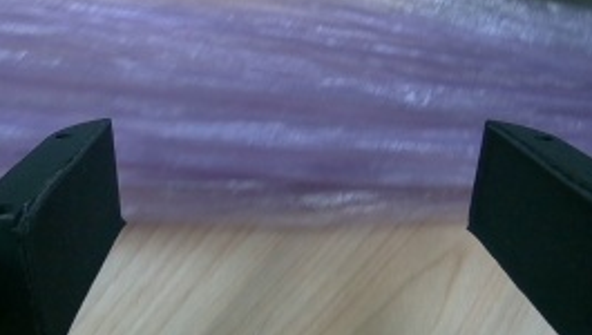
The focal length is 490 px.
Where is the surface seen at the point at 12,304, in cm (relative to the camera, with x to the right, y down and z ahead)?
(-4.0, 2.0, 6.7)

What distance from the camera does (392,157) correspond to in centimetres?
15.5

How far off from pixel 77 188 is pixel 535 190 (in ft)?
0.255

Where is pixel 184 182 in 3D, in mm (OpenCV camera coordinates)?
(-35, 4, 150)

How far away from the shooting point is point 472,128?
155 mm

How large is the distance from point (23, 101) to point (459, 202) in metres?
0.144

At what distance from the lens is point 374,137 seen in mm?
156

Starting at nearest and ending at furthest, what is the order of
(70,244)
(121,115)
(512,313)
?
(70,244)
(512,313)
(121,115)

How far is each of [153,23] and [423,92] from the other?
99mm

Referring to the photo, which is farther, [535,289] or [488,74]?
[488,74]

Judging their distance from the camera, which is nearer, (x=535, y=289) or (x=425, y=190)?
(x=535, y=289)

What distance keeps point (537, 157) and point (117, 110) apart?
0.125m

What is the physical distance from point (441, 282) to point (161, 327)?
77 mm

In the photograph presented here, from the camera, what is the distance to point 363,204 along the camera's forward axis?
15.0cm

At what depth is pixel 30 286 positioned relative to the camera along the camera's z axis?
2.61 inches

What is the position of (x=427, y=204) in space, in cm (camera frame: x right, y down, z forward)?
(3.9, 1.1, 15.1)

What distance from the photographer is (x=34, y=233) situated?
0.067 metres

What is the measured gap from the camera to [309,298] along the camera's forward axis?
5.35 inches

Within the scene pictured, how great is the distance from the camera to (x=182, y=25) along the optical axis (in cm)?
17.4

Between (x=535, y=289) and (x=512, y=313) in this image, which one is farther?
(x=512, y=313)

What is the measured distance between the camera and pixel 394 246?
14.4cm

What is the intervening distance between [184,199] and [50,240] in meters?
0.078

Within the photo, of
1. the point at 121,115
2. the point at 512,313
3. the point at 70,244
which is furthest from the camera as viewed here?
the point at 121,115
